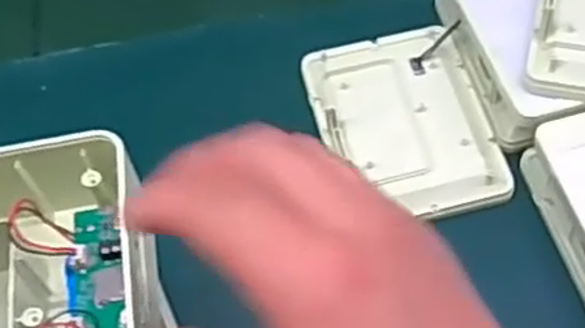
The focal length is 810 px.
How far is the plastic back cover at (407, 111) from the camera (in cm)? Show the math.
Endpoints: (378, 38), (438, 218)
Physical size ≈ 11.6 cm
Size in pixels = √((438 - 378)² + (218 - 38)²) = 190 px
Distance from the camera = focal length · physical size / size in pixels = 810 · 11.6 / 190 = 49.5 cm
